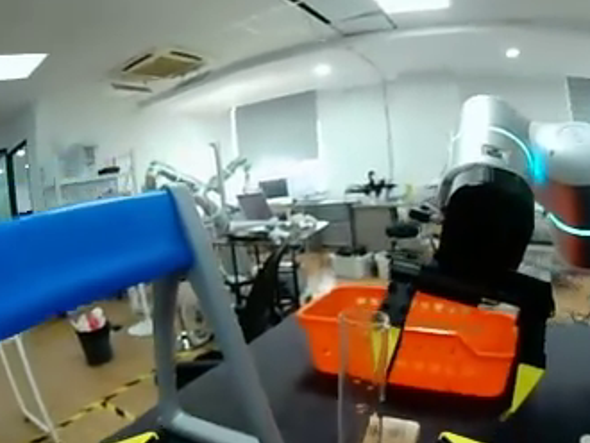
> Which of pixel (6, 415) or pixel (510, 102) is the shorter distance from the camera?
pixel (6, 415)
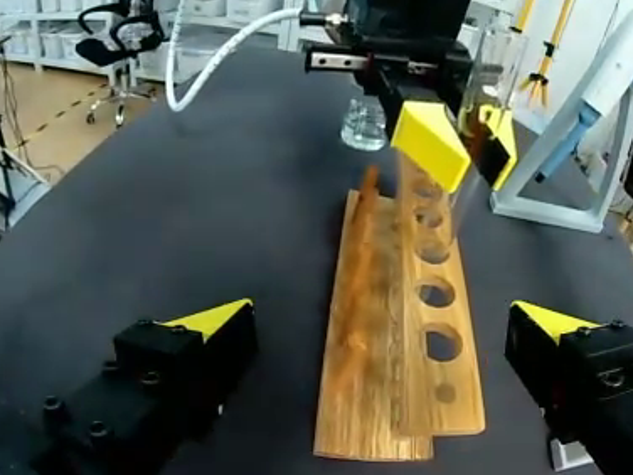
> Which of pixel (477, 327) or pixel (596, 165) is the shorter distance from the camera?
pixel (477, 327)
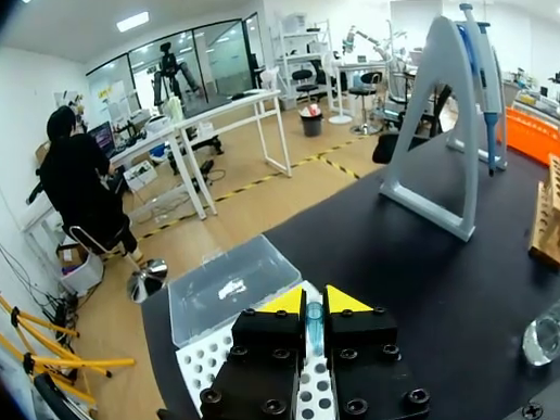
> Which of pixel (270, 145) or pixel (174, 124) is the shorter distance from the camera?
pixel (174, 124)
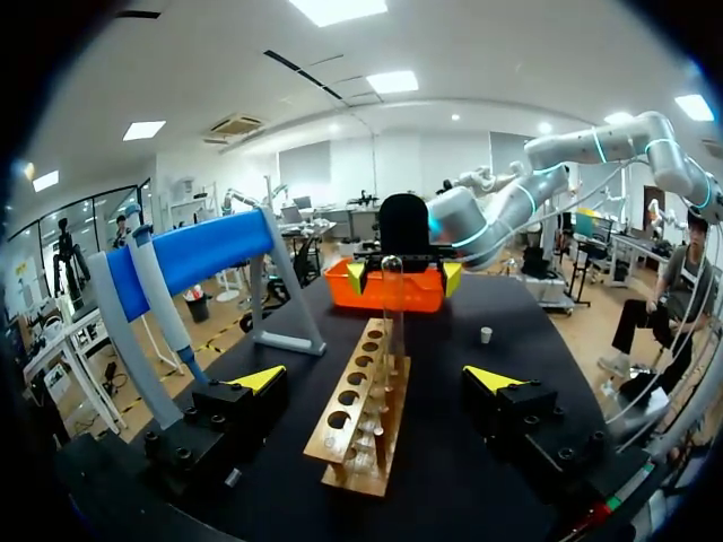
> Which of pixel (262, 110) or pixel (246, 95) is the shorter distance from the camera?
pixel (246, 95)
